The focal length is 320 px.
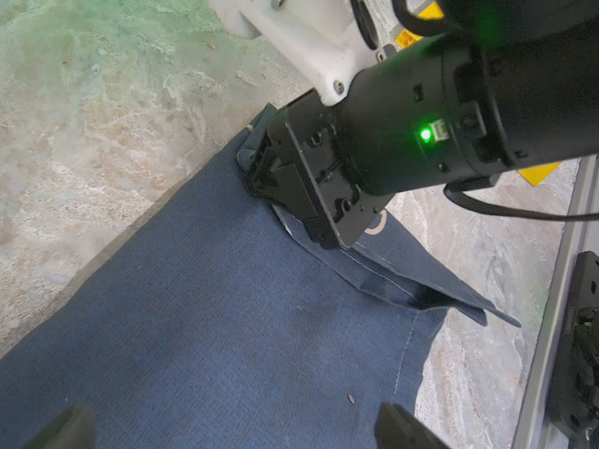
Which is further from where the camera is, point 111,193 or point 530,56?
point 111,193

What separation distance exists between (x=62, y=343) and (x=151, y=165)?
11.8 cm

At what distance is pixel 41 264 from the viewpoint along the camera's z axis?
6.45 inches

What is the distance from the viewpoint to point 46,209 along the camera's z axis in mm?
173

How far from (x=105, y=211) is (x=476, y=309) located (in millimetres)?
313

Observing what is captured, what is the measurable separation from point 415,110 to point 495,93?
2.7 cm

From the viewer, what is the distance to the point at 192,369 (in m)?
0.19

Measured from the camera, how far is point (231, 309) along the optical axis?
21.1 centimetres

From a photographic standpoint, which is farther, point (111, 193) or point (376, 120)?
point (111, 193)

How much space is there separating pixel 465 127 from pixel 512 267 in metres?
0.28

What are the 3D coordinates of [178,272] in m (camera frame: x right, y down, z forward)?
(-0.080, 0.030, 0.201)

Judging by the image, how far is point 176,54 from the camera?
0.818 feet

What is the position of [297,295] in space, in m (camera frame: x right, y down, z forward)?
(-0.003, 0.049, 0.238)

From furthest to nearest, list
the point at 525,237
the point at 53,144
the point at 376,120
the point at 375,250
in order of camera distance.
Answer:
the point at 525,237, the point at 375,250, the point at 53,144, the point at 376,120

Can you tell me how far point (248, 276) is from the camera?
0.22 m

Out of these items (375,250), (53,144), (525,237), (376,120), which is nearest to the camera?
(376,120)

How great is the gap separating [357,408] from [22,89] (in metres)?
0.30

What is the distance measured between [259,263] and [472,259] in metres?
0.22

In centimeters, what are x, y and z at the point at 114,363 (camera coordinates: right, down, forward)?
(-10.5, 7.4, 16.7)

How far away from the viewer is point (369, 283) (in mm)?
272

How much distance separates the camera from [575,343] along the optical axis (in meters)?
0.35

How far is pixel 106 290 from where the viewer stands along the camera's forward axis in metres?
0.18

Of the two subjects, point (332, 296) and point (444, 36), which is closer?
point (444, 36)
